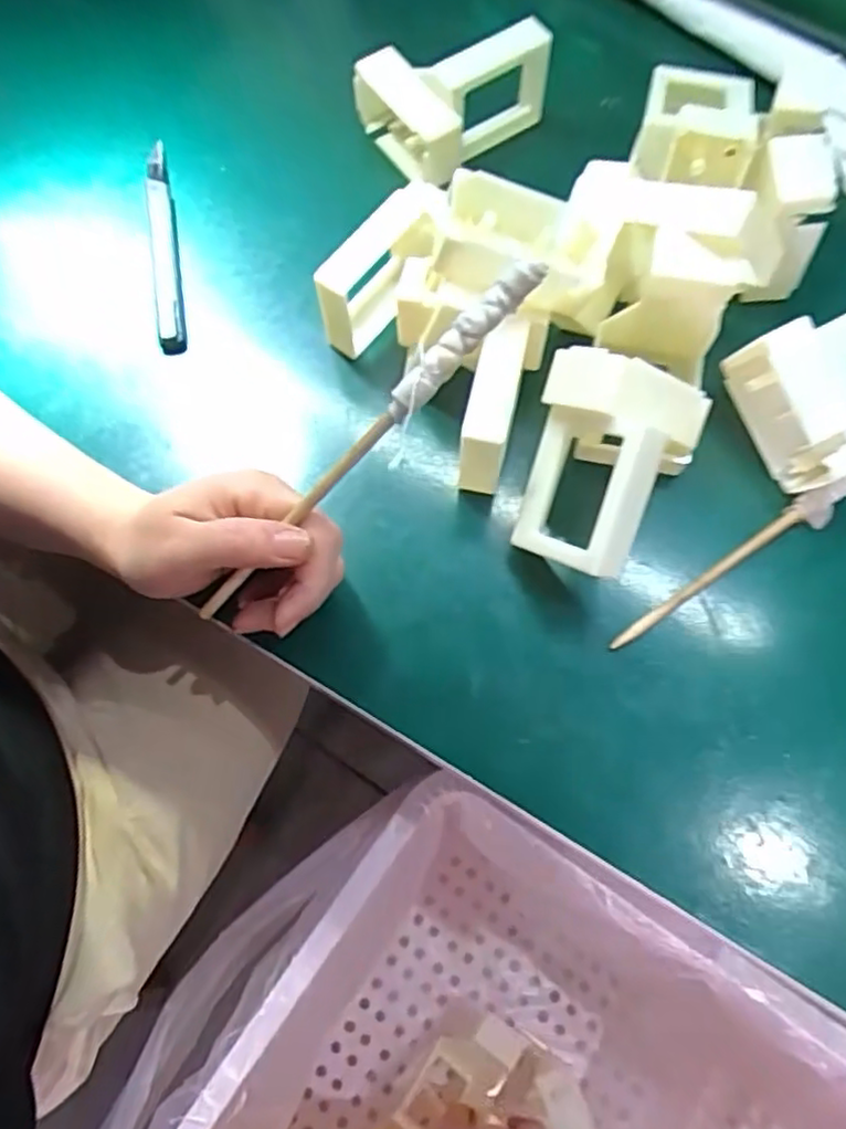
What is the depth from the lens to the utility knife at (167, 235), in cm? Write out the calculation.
Opposite edges: (155, 143), (174, 355)
Real size parallel to the image plane ≈ 13.0 cm
Size in pixels = √((174 − 155)² + (355 − 143)²) = 213 px
Focal length ≈ 740 px
Distance = focal length × real size ÷ size in pixels = 740 × 13.0 ÷ 213 = 45.2 cm
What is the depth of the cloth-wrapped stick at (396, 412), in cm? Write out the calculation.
Opposite edges: (535, 262), (201, 616)
Real size parallel to the image plane ≈ 19.3 cm
Size in pixels = √((535 − 201)² + (616 − 262)²) = 487 px
Distance = focal length × real size ÷ size in pixels = 740 × 19.3 ÷ 487 = 29.3 cm
